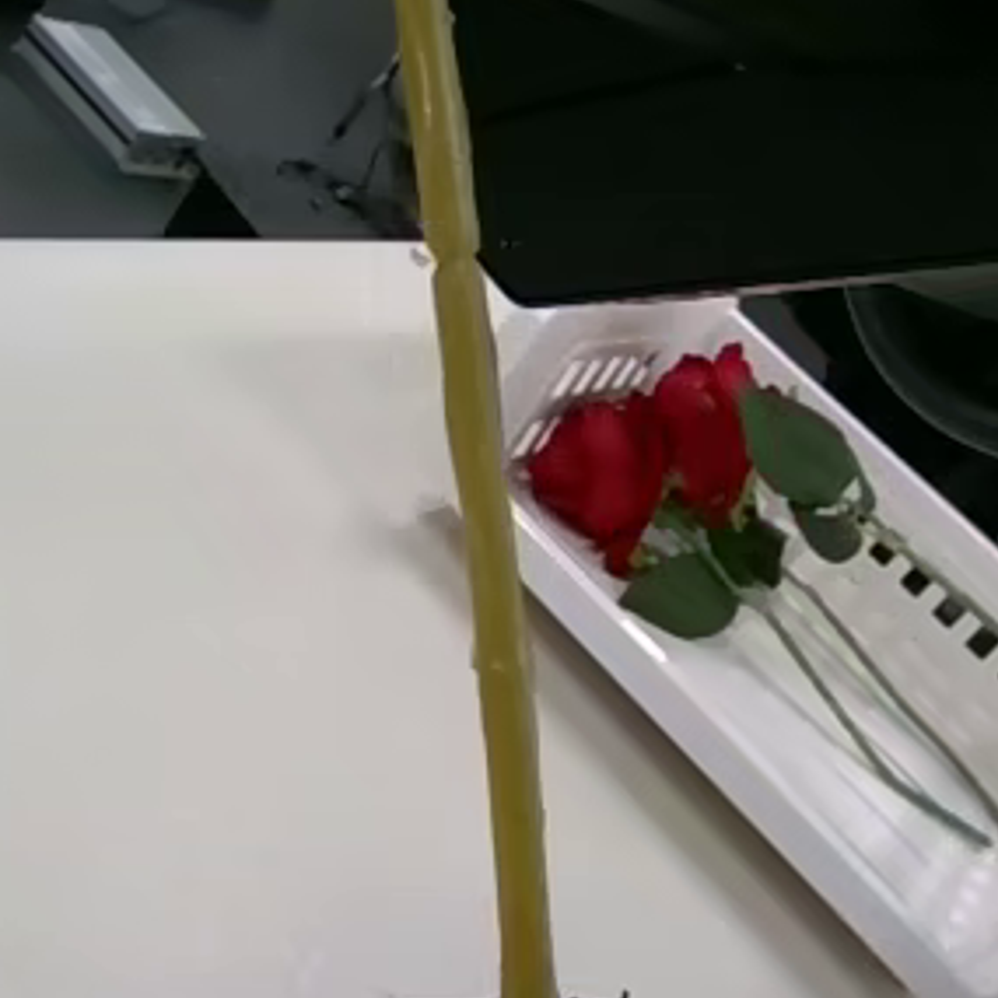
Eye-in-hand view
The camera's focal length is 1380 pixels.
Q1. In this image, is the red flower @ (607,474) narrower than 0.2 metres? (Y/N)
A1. Y

